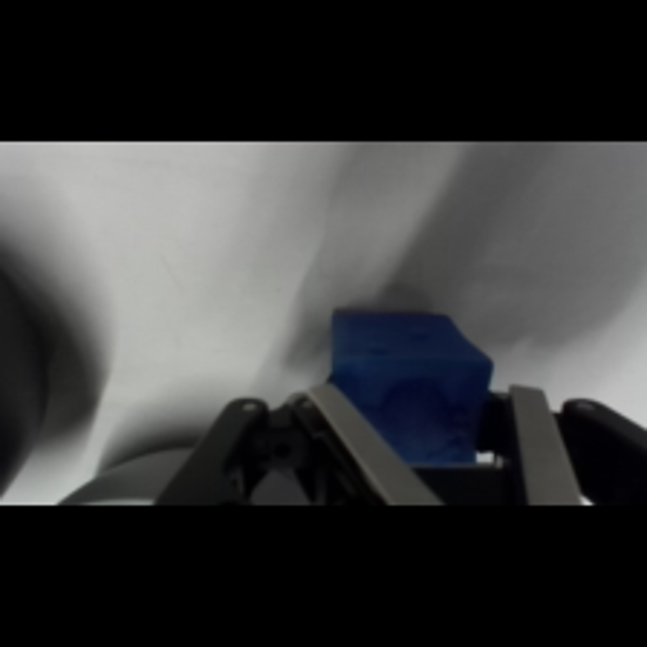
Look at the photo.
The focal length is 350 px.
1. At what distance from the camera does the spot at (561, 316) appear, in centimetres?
Roughly 15.9cm.
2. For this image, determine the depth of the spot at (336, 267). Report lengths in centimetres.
15.6cm or so.
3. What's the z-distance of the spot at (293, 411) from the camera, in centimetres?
It's 11.0cm away.
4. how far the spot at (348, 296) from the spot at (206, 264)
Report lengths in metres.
Roughly 0.066m in a straight line.
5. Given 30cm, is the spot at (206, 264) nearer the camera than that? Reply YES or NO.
YES.
